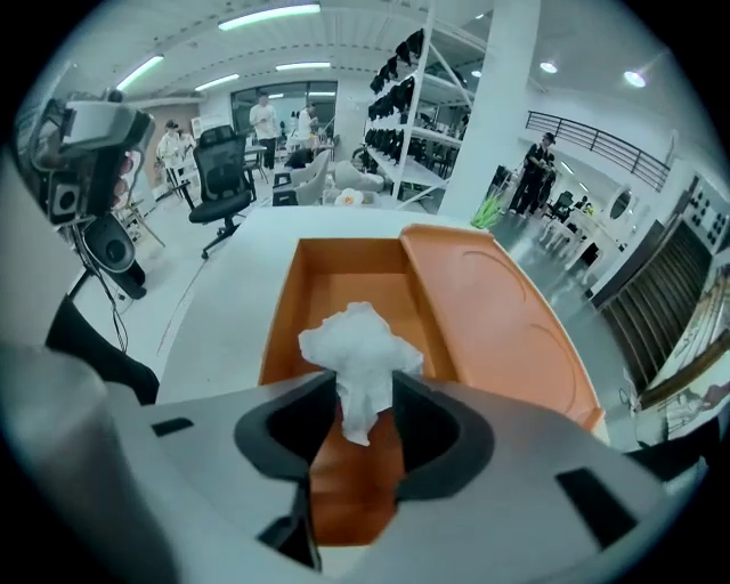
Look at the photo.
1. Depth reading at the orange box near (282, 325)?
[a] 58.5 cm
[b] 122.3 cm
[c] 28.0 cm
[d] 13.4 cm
[d] 13.4 cm
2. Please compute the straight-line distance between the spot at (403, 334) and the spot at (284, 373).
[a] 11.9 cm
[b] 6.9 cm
[a] 11.9 cm
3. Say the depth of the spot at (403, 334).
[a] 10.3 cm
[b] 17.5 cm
[b] 17.5 cm
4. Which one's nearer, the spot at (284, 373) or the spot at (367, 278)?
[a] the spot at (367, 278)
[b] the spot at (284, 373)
[b] the spot at (284, 373)
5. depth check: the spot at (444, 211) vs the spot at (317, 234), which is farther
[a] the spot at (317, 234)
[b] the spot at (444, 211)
[b] the spot at (444, 211)
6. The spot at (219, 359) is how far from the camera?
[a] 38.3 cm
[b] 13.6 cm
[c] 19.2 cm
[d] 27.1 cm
[b] 13.6 cm
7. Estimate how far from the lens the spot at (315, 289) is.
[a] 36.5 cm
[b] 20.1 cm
[b] 20.1 cm
